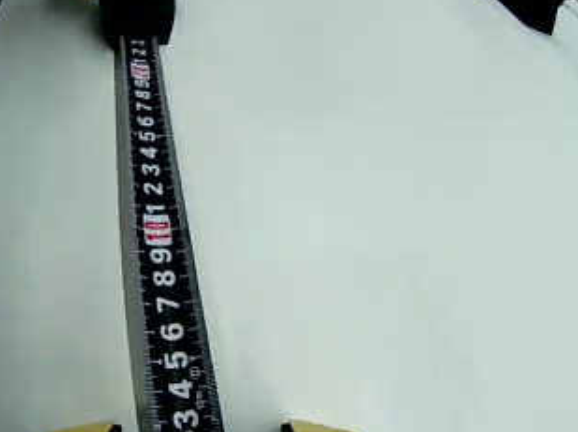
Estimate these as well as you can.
[INFO] distance from camera to the spot at pixel [423, 234]: 19.1 centimeters
[INFO] the spot at pixel [371, 397] distance to camera: 14.5 centimeters
[INFO] the spot at pixel [43, 350] camera distance: 12.1 centimeters
[INFO] the spot at pixel [431, 273] observed depth: 18.1 centimeters
